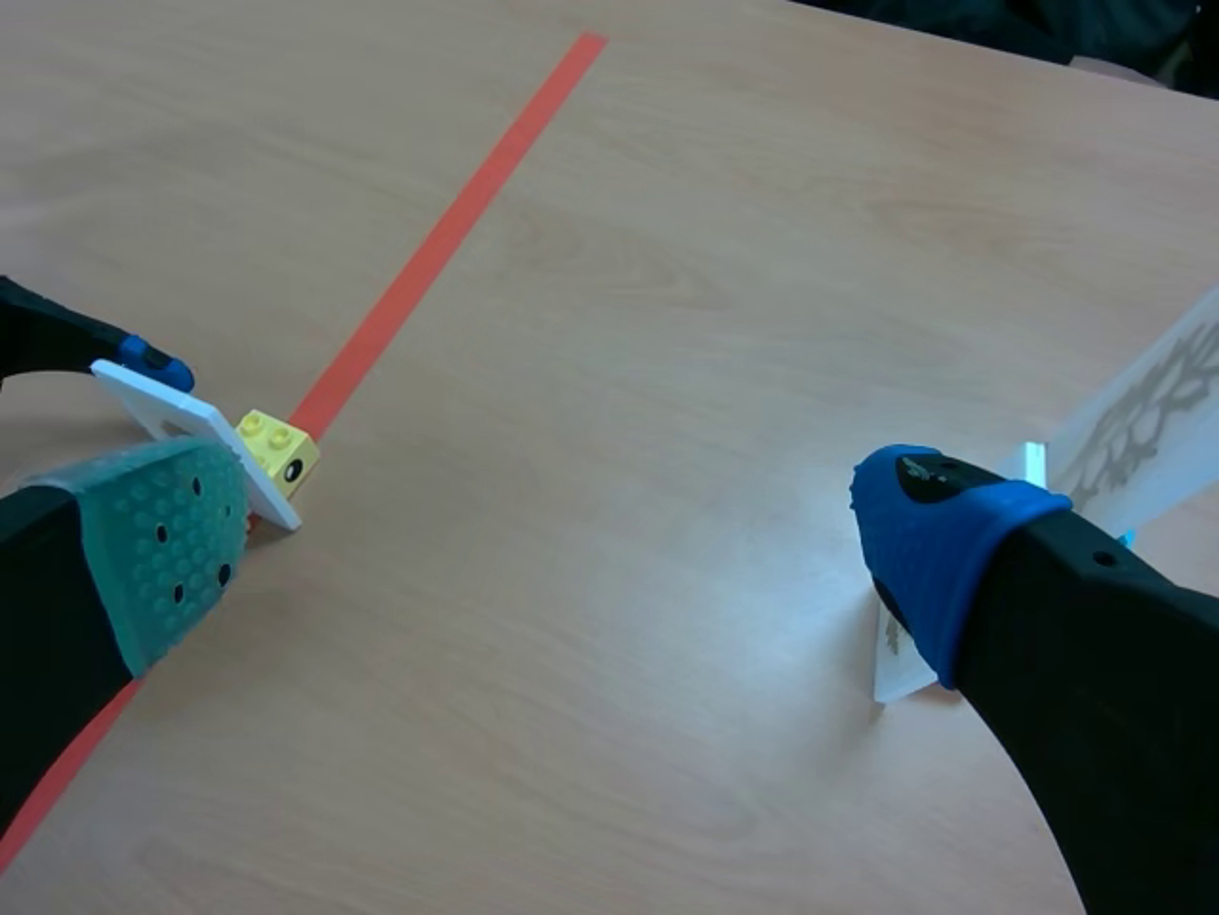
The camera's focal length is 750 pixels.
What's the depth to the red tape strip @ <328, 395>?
Approx. 37.1 cm.
